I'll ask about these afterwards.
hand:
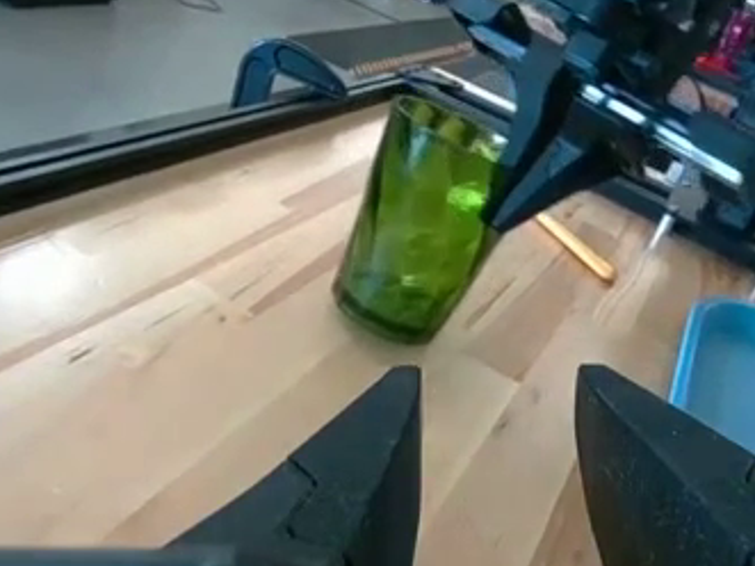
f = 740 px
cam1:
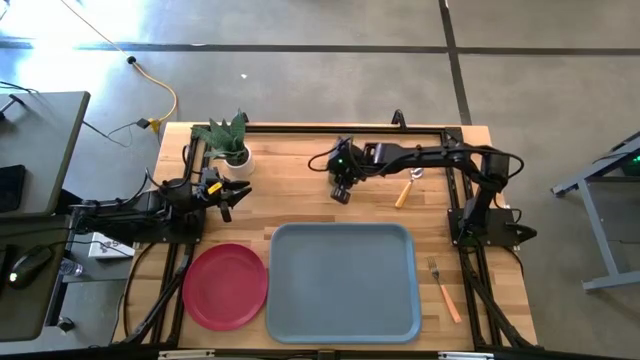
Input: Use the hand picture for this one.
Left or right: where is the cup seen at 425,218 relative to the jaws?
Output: left
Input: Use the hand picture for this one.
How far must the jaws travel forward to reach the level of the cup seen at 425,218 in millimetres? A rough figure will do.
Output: 264
